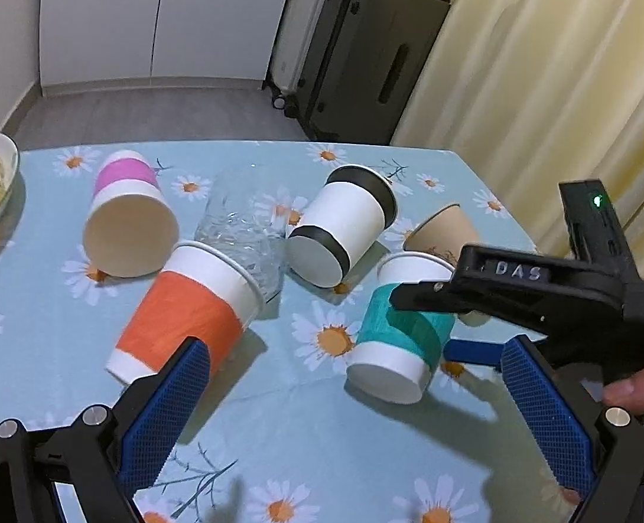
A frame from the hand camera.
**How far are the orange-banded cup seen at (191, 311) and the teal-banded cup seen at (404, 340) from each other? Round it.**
around 13 cm

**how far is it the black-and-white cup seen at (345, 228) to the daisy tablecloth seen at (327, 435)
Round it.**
around 15 cm

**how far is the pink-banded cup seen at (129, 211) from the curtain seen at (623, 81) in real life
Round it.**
around 99 cm

